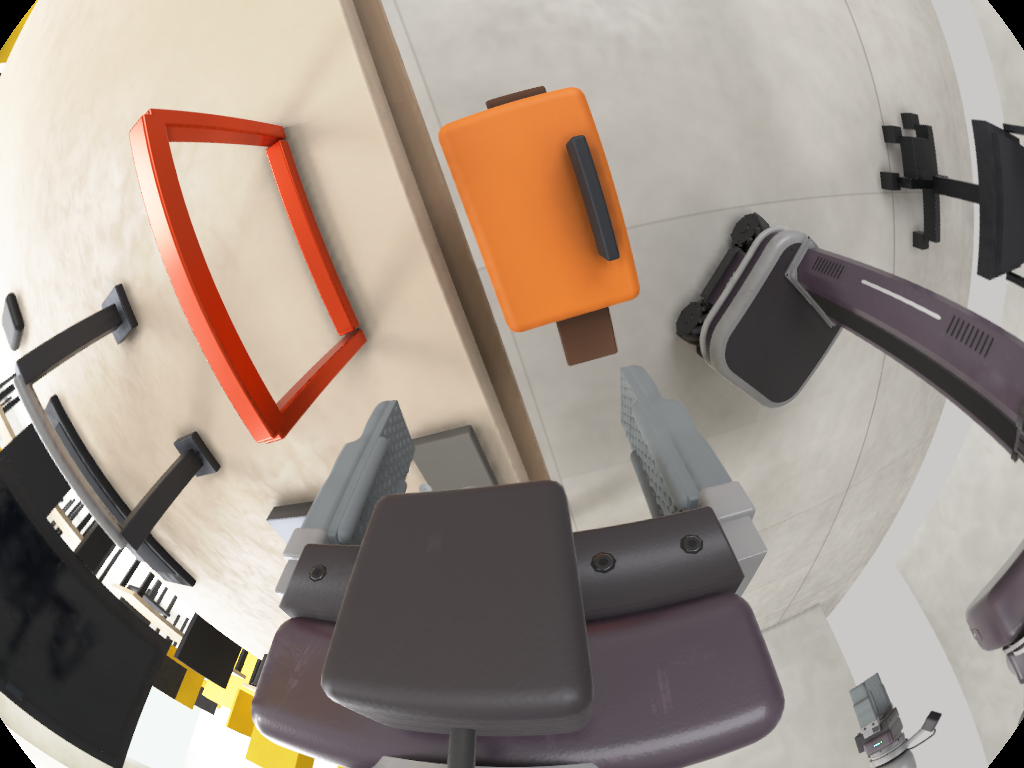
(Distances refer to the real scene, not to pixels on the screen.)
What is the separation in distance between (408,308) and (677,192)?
36.10 inches

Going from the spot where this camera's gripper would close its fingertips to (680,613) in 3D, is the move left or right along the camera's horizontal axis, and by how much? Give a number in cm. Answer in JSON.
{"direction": "right", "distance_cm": 2.9}

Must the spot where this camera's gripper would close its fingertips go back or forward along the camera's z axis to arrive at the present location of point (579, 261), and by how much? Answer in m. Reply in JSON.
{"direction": "forward", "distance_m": 0.050}

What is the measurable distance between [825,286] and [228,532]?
1.22m

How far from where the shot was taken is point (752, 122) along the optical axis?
71.6 centimetres

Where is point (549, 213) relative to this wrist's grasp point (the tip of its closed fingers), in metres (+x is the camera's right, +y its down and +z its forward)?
(0.022, -0.109, 0.037)

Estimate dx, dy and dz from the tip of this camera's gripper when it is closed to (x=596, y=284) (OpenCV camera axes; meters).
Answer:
(0.052, -0.072, 0.056)

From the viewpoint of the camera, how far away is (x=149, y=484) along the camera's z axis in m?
0.39

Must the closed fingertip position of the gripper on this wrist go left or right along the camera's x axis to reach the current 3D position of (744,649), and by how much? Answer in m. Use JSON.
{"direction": "right", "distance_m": 0.037}

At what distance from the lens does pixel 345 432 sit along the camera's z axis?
0.32 metres

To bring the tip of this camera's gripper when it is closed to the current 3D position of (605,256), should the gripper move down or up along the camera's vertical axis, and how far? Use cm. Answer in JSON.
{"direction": "up", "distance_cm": 8.0}

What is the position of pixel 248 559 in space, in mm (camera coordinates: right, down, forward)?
(-433, 288, 449)

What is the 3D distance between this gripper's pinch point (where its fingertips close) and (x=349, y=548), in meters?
0.10

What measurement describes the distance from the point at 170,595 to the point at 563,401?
5176mm

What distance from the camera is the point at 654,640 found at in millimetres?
45

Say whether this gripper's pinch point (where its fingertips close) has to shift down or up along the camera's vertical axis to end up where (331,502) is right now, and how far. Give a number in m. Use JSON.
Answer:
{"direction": "down", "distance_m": 0.025}

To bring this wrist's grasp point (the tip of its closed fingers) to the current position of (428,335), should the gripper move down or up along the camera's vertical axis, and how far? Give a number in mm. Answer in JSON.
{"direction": "up", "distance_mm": 48}

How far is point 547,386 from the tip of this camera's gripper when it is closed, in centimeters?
98.2

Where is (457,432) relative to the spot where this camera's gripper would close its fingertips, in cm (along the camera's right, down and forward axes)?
(-4.5, 2.9, 14.5)

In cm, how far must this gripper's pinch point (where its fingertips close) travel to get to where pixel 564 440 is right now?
110.4
